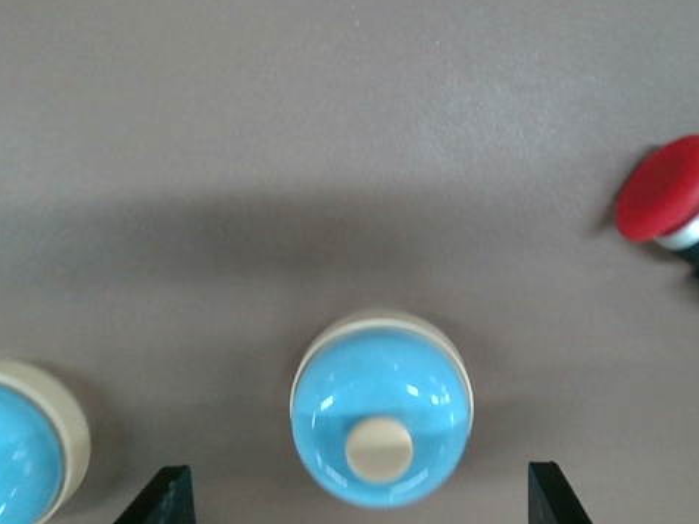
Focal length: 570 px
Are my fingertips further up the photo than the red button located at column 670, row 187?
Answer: No.
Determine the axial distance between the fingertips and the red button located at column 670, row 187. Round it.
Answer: Measured along the approach axis, the fingertips are short of the red button located at column 670, row 187 by 1 centimeter.
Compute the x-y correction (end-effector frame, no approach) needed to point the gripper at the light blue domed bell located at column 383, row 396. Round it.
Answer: To point right at the light blue domed bell located at column 383, row 396, I need to shift 1 centimeter right and 2 centimeters up.
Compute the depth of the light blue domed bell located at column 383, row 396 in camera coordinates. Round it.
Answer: In camera coordinates, the light blue domed bell located at column 383, row 396 has a depth of 17 centimeters.
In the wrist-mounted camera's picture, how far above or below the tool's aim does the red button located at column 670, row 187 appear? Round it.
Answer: Measured in the wrist cam image, the red button located at column 670, row 187's vertical distance from the end effector's aim line is 8 centimeters up.
